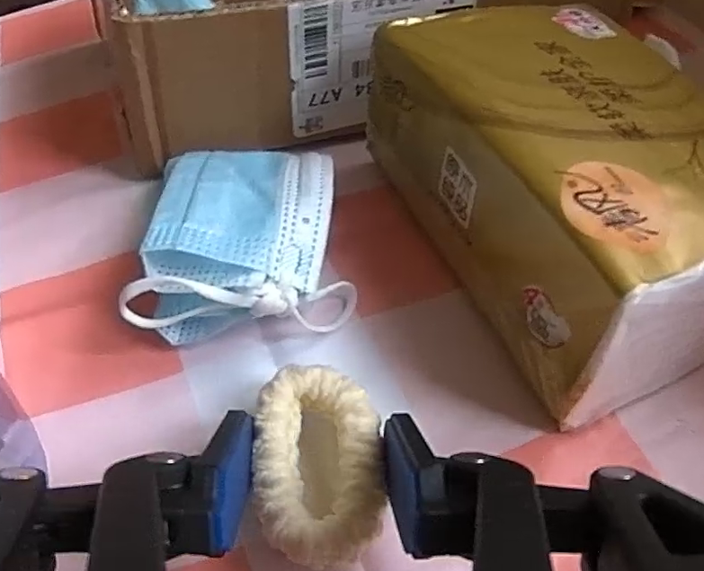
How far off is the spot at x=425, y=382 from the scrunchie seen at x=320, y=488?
That's roughly 6.0cm.

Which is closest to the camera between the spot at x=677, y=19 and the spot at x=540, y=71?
The spot at x=540, y=71.

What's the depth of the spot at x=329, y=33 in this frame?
Estimated at 22.1cm.

